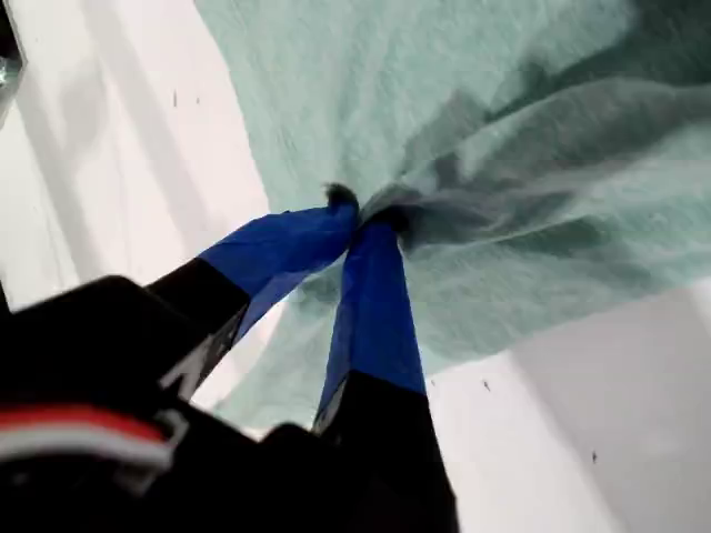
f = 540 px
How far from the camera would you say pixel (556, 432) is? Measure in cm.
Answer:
19.9 centimetres
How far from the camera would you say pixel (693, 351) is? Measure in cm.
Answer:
16.5 centimetres
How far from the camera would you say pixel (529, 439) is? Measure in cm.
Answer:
20.7 centimetres
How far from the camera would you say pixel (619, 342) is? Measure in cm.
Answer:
18.1 centimetres
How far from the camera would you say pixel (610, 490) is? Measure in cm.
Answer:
18.8 centimetres
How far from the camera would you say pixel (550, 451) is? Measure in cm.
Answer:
20.2 centimetres
